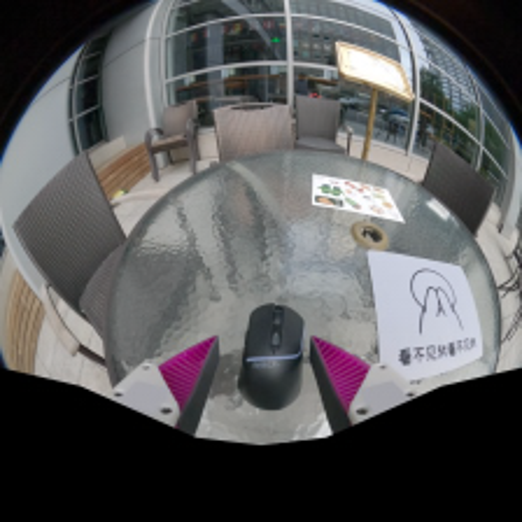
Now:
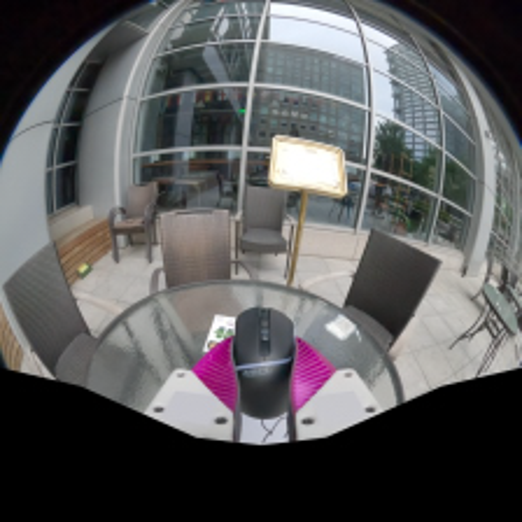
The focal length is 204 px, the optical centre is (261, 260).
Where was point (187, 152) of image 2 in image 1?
[225, 70]
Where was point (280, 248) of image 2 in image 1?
[339, 153]
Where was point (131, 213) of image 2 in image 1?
[170, 132]
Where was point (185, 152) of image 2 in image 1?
[222, 70]
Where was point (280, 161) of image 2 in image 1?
[347, 60]
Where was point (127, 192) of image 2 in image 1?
[162, 115]
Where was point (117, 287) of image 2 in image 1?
hidden
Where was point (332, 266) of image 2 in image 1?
hidden
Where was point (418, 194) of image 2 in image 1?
[461, 137]
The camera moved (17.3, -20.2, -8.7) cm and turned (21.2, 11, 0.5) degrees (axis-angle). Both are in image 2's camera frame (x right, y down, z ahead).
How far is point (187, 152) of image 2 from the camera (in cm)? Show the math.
In image 1: (225, 70)
Lens distortion: too large to triangulate
Depth ≈ 252.3 cm
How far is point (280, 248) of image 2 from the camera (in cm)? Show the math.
In image 1: (339, 153)
Lens distortion: too large to triangulate
Depth ≈ 213.2 cm
